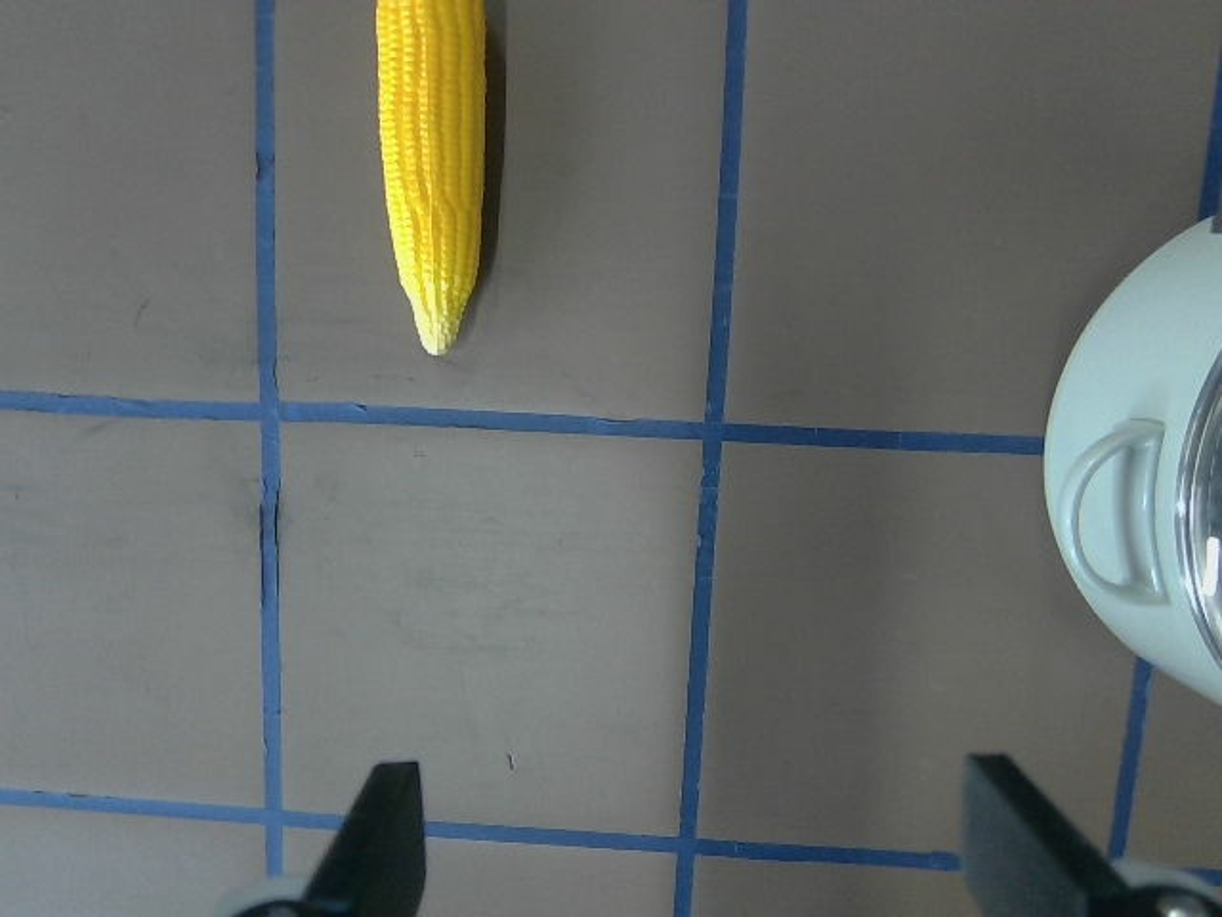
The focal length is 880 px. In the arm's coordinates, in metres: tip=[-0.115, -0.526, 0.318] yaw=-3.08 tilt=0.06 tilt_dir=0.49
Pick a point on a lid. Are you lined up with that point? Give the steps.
Lid: at (1190, 530)
Spot straight below the gripper: (672, 492)
Offset right in the picture ≈ 0.195 m
Offset up in the picture ≈ 0.008 m (measured parallel to the ground, though from here the point appears below the landing spot)
Picture right, in the arm's axes = (cos(yaw), sin(yaw)) = (cos(-3.08), sin(-3.08)) = (-0.998, -0.062)
Picture up, in the arm's axes = (-sin(yaw), cos(yaw)) = (0.062, -0.998)
Move = offset right × picture right + offset up × picture up = 0.195 × (-0.998, -0.062) + 0.008 × (0.062, -0.998) = (-0.194, -0.020) m
New position = tip + move = (-0.115, -0.526) + (-0.194, -0.020) = (-0.309, -0.546) m
Length of the move = √((-0.194)² + (-0.020)²) = 0.195 m
Lined up (within 0.02 m)? 0.195 ≥ 0.02, so no
